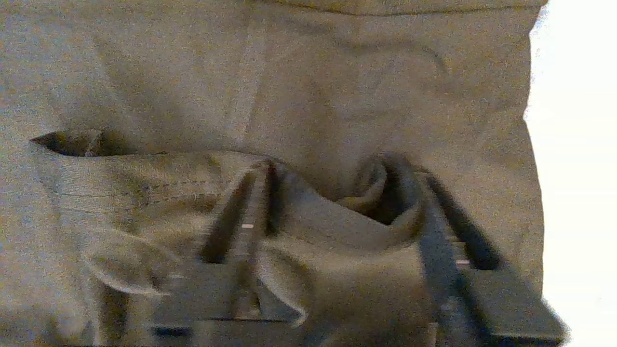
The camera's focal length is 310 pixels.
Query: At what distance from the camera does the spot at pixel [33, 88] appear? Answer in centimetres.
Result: 10.6 centimetres
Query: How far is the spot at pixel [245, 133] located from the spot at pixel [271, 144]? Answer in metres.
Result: 0.010 metres
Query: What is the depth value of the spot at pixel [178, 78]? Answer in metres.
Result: 0.110 metres
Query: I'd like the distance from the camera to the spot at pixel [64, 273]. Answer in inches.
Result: 4.7 inches
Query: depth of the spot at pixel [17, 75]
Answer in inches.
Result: 4.2 inches
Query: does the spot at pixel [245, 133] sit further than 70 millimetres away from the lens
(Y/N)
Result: Y
